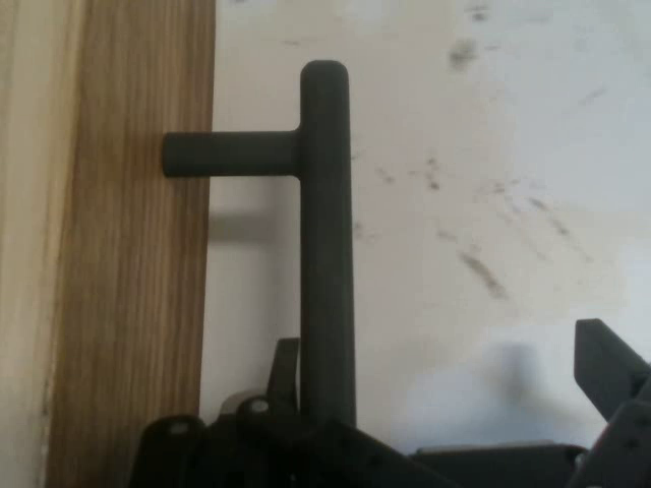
the surface at [568, 401] range from camera: 9 inches
distance the surface at [595, 286] to the surface at [385, 62]: 5 inches
range to the surface at [595, 286]: 9 inches
sensor-to-surface at [385, 62] distance: 10 inches
the surface at [271, 196] depth: 10 inches
the surface at [477, 258] depth from viewpoint: 9 inches
